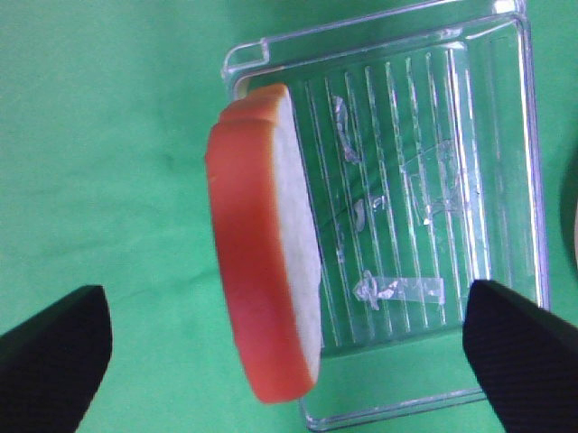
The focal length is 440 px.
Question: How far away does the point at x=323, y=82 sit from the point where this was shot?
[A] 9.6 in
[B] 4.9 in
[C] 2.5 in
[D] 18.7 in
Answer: [A]

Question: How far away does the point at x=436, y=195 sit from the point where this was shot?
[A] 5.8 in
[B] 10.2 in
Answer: [B]

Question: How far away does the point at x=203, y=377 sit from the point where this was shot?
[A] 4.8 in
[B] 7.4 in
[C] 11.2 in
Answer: [C]

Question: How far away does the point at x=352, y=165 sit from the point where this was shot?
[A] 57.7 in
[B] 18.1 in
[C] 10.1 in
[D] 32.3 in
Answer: [C]

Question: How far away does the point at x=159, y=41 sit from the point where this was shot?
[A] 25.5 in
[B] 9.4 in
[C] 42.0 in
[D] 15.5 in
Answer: [B]

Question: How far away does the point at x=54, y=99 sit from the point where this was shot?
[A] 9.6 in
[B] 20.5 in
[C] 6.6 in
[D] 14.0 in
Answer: [A]

